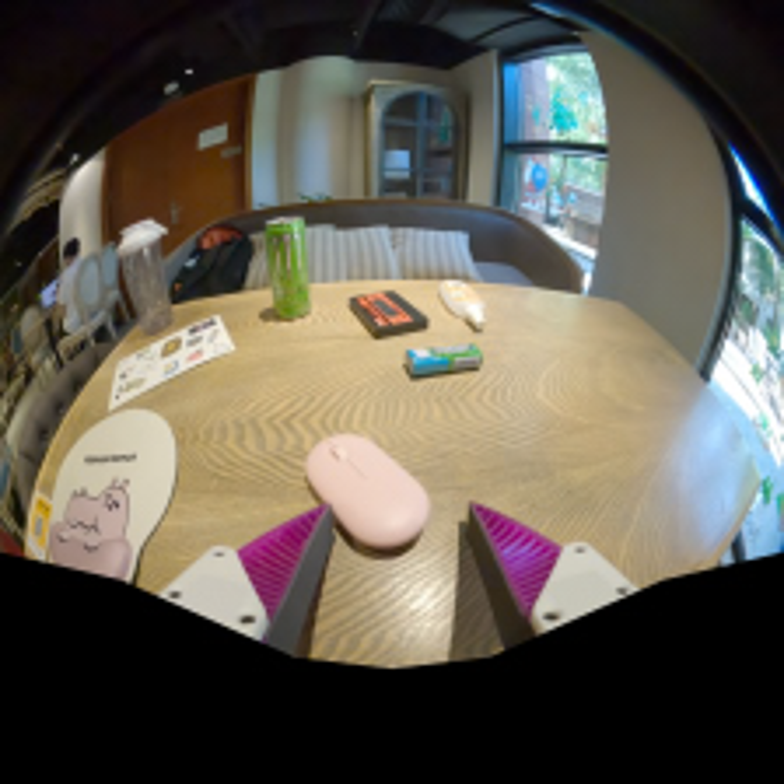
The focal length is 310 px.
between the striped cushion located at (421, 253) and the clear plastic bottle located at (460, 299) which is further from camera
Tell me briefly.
I'd go with the striped cushion.
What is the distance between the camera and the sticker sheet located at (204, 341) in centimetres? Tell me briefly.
That's 39.0 centimeters.
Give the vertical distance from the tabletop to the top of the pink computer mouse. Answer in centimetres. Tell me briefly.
It reaches 2.3 centimeters.
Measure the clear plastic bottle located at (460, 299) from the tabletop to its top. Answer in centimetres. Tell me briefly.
It's 2.1 centimeters tall.
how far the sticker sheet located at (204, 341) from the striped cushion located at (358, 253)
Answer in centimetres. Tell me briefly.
The distance is about 87.8 centimeters.
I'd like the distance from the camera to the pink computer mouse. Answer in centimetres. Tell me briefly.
I'd estimate 18.6 centimeters.
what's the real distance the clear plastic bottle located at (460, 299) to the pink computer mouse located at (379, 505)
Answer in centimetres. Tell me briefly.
It comes to 36.0 centimeters.
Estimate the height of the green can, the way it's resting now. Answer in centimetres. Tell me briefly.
I'd say 14.0 centimeters.
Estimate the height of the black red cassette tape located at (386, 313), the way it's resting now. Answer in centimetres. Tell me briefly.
It stands 1.5 centimeters high.
